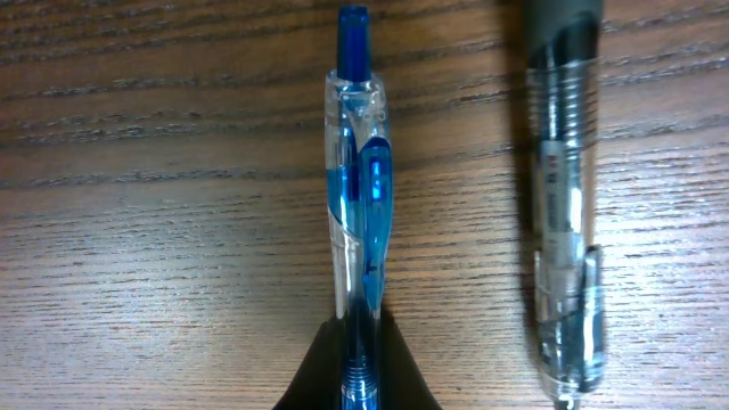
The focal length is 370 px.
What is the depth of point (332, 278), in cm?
9.2
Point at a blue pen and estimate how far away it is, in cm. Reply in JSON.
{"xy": [355, 123], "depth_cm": 6.8}
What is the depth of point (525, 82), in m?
0.068
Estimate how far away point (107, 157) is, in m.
0.086
